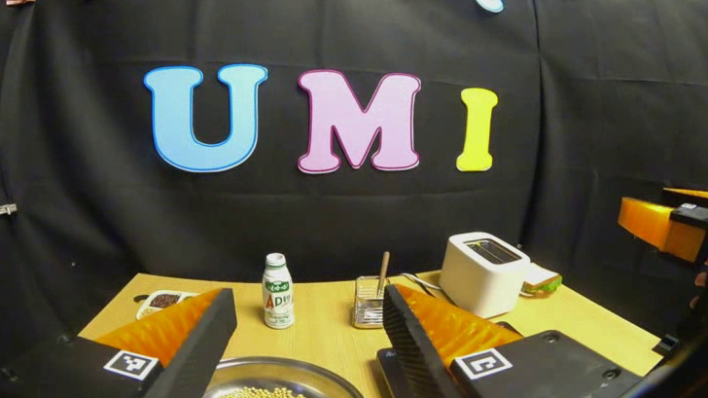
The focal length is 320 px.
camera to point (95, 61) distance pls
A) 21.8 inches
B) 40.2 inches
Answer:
A) 21.8 inches
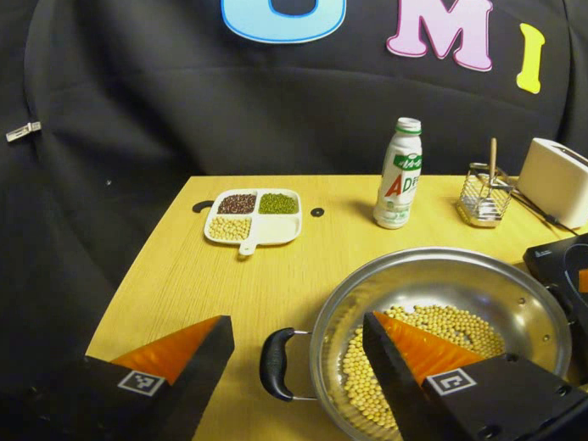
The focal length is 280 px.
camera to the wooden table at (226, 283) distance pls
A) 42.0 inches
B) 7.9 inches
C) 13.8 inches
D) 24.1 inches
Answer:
C) 13.8 inches
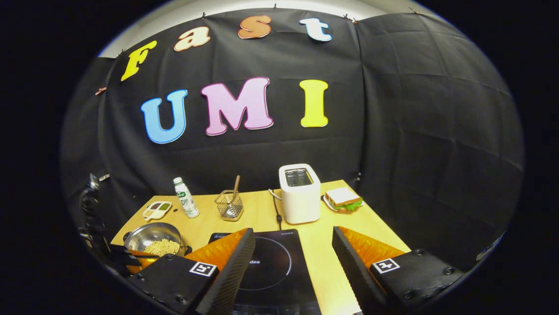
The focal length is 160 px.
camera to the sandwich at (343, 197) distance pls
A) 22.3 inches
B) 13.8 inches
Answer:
A) 22.3 inches
